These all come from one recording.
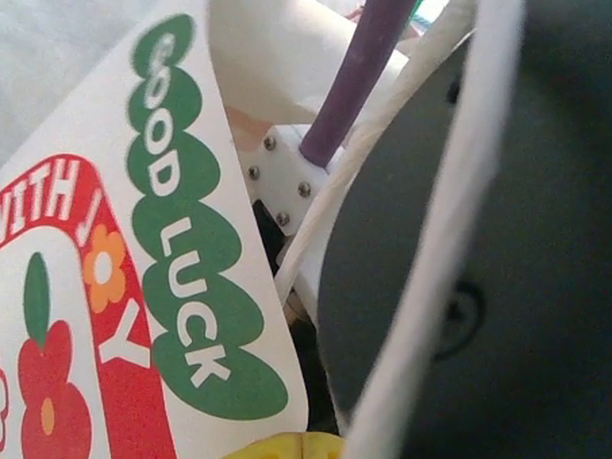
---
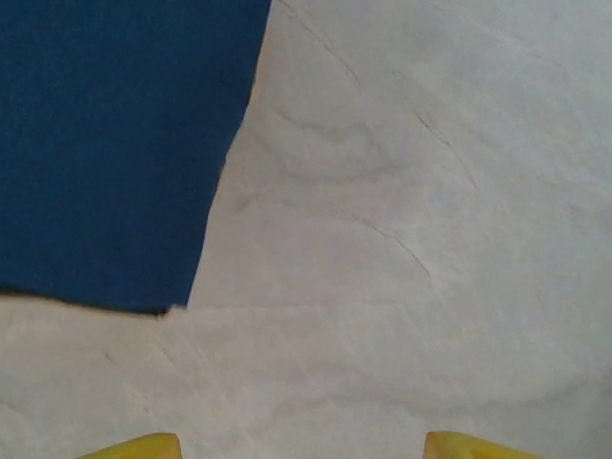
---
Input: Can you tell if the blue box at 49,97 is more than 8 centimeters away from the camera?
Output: Yes
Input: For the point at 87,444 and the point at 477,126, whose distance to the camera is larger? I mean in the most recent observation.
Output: The point at 477,126
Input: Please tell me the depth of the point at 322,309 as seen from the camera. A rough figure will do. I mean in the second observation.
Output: 25 centimeters
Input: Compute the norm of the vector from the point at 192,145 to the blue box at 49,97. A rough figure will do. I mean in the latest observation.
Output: 5 centimeters
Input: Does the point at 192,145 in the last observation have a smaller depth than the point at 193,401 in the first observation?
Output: No
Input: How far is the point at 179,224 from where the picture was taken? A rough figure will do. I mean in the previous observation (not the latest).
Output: 12 centimeters
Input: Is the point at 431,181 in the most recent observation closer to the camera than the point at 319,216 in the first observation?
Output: No
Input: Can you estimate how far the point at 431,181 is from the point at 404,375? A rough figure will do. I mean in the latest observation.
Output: 10 centimeters
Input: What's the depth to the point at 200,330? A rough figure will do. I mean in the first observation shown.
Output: 11 centimeters
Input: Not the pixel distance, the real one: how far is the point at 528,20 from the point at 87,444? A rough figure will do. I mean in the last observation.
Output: 31 centimeters
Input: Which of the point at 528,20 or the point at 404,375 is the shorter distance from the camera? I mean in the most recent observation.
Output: The point at 404,375
